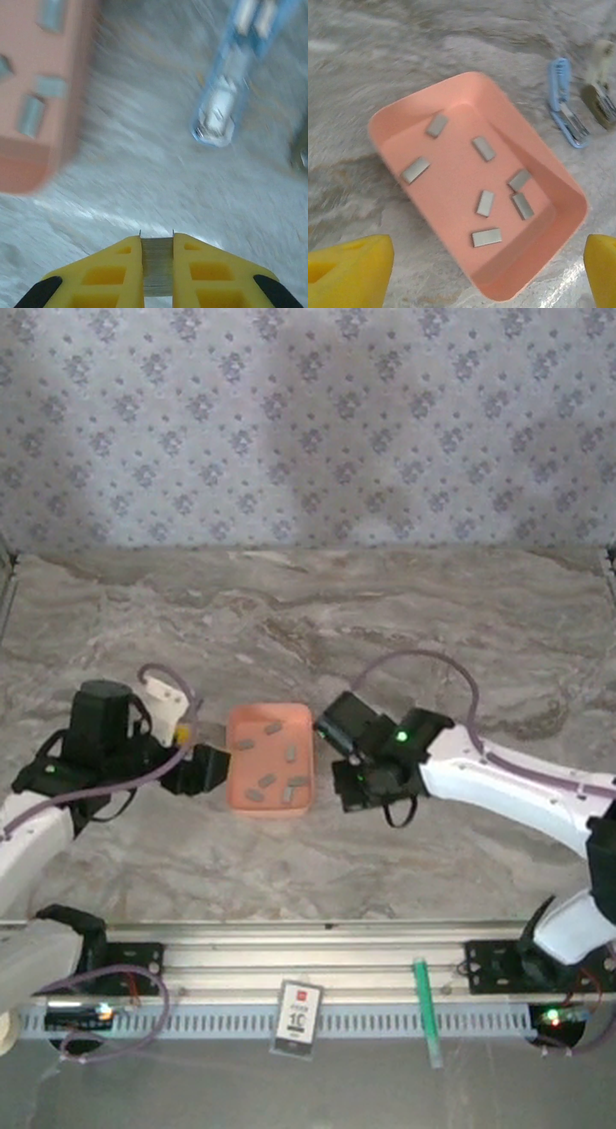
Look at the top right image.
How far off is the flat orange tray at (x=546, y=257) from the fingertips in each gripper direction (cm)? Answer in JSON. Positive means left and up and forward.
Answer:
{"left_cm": -4.8, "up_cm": -9.4, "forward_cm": 8.2}
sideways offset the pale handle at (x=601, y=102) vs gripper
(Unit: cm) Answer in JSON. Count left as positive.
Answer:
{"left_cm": -15.0}
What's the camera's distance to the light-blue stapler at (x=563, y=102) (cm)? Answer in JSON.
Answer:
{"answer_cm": 31.5}
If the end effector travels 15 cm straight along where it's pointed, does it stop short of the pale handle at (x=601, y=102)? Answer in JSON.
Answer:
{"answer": true}
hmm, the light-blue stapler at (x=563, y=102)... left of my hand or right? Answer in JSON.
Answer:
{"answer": "right"}
